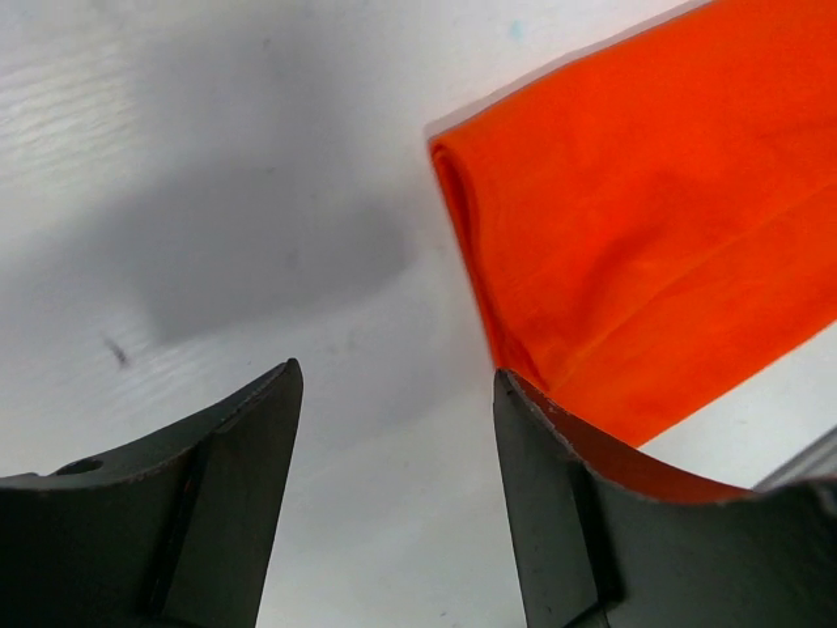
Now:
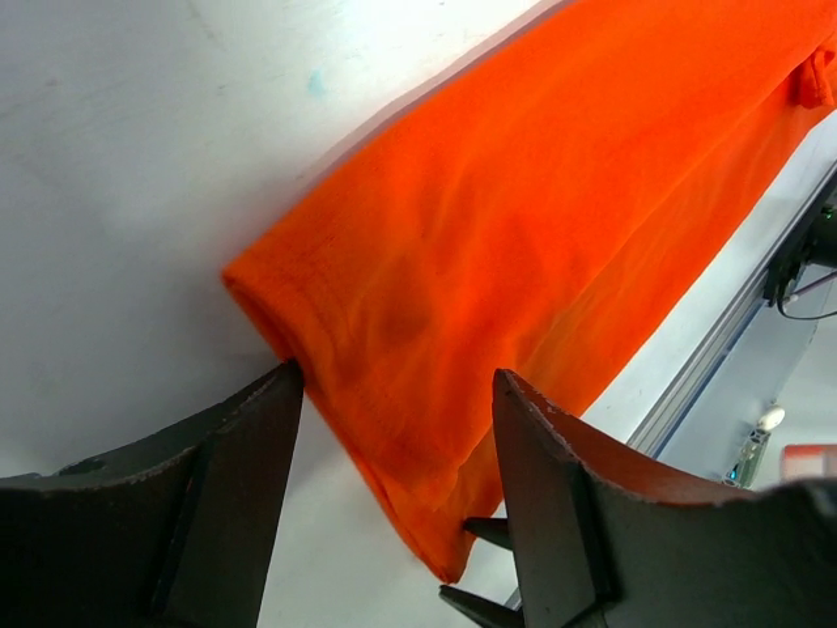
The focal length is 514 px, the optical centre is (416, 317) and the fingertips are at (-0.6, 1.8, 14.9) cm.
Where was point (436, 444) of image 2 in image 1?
[561, 334]
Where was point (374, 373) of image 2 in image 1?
[520, 262]
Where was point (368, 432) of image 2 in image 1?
[506, 307]
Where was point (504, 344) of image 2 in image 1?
[631, 272]
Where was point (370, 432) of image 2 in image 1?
[508, 307]
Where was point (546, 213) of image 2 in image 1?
[687, 174]
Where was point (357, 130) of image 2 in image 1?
[539, 69]
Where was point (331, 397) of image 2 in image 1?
[485, 261]
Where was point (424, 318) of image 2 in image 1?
[566, 230]
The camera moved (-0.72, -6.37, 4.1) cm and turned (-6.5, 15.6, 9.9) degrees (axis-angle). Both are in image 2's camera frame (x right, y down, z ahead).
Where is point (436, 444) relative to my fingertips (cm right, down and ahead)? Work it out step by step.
In image 1: (561, 334)
Lens distortion: small
Without the rotation = (561, 334) rotated by (6.5, -15.6, -9.9) degrees = (414, 263)
Shift in y = 263 - 444 = -181 px
Pixels from centre = 263 - 317 = -54 px
Depth = (focal length * move down - pixels from centre * move ahead) / shift = (514 * (-6.37) - (-54) * 4.1) / (-181) = (-3274.18 - (-221.4)) / (-181) = -3052.78 / (-181) = 16.9 cm
Right of the camera = (x - centre x) * depth / focal length = (436 - 416) * 16.9 / 514 = 0.7 cm
Down from the camera = (y - centre y) * depth / focal length = (444 - 317) * 16.9 / 514 = 4.2 cm
Offset = (right, down, depth) - fingertips = (0.7, 4.2, 16.9) - (-0.6, 1.8, 14.9) = (1.3, 2.4, 2.0) cm
Between the fingers? no
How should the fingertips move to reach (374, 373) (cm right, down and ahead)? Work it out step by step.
In image 1: (520, 262)
Lens distortion: small
Without the rotation = (520, 262) rotated by (6.5, -15.6, -9.9) degrees = (364, 198)
Shift in y = 198 - 373 = -175 px
Pixels from centre = 198 - 317 = -119 px
Depth = (focal length * move down - pixels from centre * move ahead) / shift = (514 * (-6.37) - (-119) * 4.1) / (-175) = (-3274.18 - (-487.9)) / (-175) = -2786.28 / (-175) = 15.9 cm
Right of the camera = (x - centre x) * depth / focal length = (374 - 416) * 15.9 / 514 = -1.3 cm
Down from the camera = (y - centre y) * depth / focal length = (373 - 317) * 15.9 / 514 = 1.7 cm
Offset = (right, down, depth) - fingertips = (-1.3, 1.7, 15.9) - (-0.6, 1.8, 14.9) = (-0.7, -0.1, 1.0) cm
Between the fingers? maybe
